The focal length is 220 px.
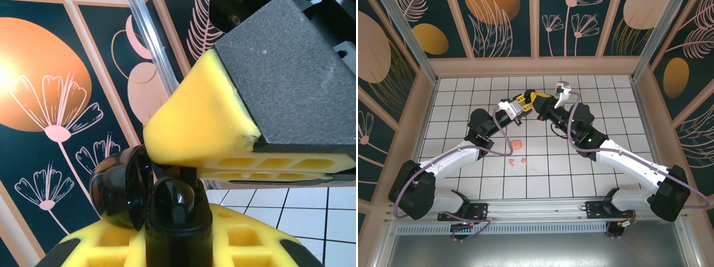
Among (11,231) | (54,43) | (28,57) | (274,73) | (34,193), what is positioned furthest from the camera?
(54,43)

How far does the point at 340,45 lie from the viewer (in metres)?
0.069

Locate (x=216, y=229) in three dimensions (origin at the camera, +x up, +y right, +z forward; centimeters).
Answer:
(-2.9, 1.2, 6.7)

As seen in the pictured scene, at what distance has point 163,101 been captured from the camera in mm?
811

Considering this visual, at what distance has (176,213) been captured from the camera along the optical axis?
0.061m

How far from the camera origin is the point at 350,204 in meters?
0.504

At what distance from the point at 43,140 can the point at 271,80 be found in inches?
21.19

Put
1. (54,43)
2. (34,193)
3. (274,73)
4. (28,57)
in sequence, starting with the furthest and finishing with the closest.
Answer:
(54,43) → (28,57) → (34,193) → (274,73)

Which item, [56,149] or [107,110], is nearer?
[56,149]

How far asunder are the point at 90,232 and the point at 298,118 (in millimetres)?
68

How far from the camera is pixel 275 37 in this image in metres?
0.066

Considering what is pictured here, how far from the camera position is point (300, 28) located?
66 mm

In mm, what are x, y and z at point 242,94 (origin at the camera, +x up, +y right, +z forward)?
(11, 18, 60)

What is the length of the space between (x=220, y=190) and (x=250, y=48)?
0.787 metres

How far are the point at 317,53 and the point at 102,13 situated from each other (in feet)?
2.487

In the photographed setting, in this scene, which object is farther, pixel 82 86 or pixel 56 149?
pixel 82 86

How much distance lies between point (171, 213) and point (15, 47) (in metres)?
0.591

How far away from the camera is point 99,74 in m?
0.628

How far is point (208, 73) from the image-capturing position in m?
0.066

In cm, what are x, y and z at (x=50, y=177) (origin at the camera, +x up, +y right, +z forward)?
(-9.6, -28.1, 48.5)

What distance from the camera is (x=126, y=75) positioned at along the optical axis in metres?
0.701

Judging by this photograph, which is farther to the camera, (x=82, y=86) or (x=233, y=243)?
(x=82, y=86)
